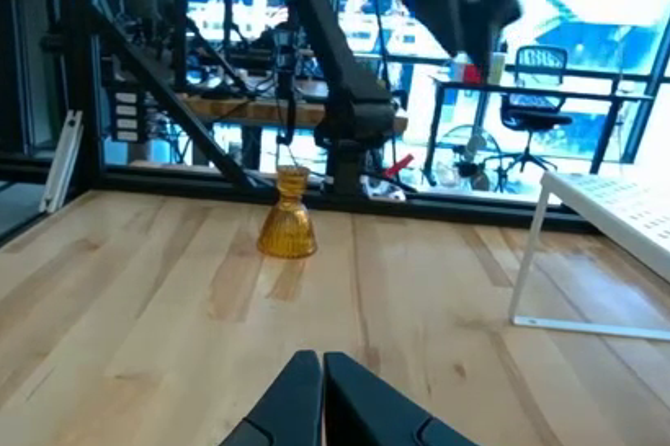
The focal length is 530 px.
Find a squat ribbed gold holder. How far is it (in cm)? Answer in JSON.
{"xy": [286, 236], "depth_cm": 58.3}
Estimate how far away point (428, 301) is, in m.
0.509
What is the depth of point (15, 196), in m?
0.709
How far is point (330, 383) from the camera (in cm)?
9.1
